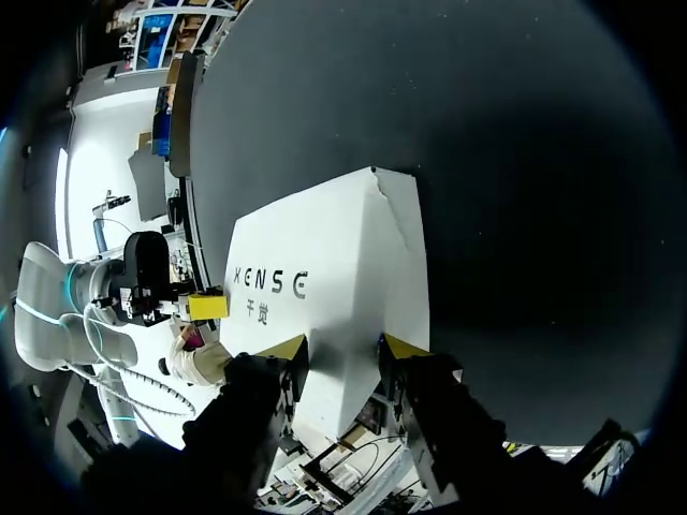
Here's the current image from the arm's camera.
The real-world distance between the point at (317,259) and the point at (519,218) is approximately 10.7 centimeters.
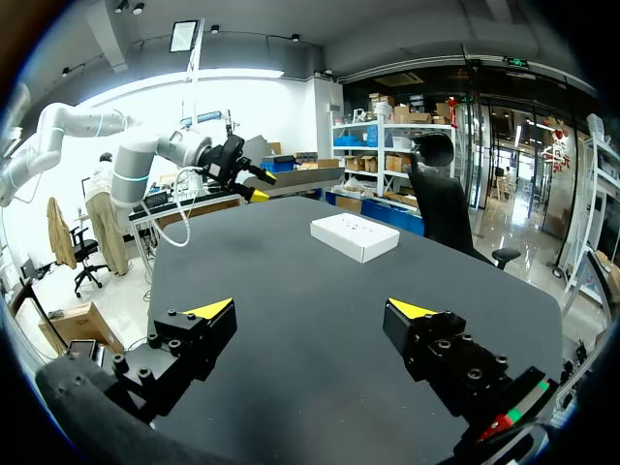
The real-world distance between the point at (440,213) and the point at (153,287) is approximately 106.3 centimeters.
